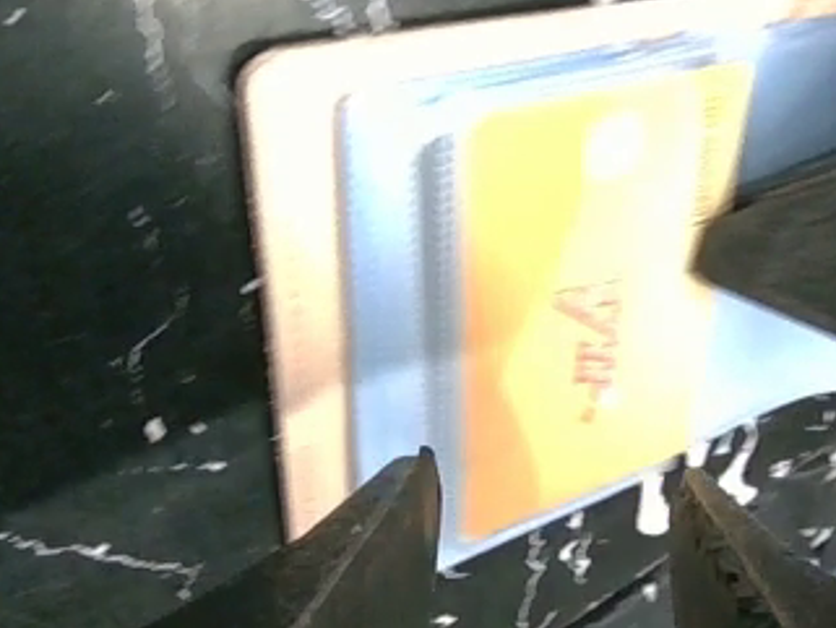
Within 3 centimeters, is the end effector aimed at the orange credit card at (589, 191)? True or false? True
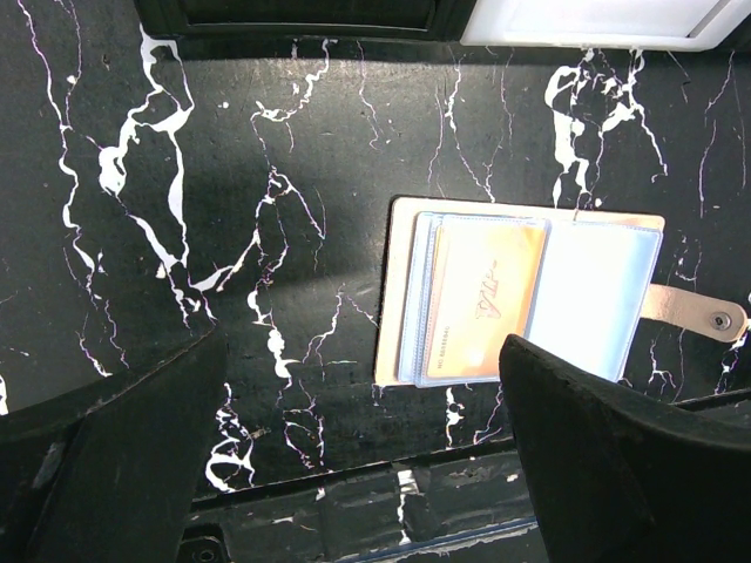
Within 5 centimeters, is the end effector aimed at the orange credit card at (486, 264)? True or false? False
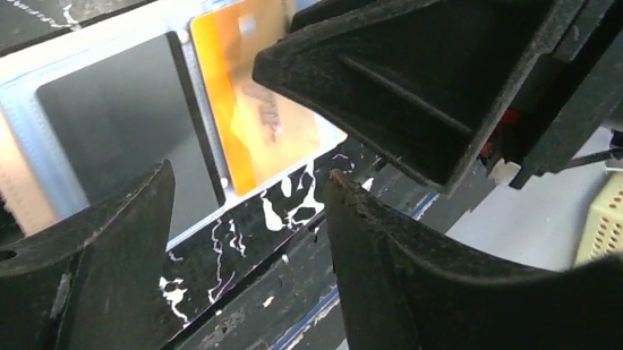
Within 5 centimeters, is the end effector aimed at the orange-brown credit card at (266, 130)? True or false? True
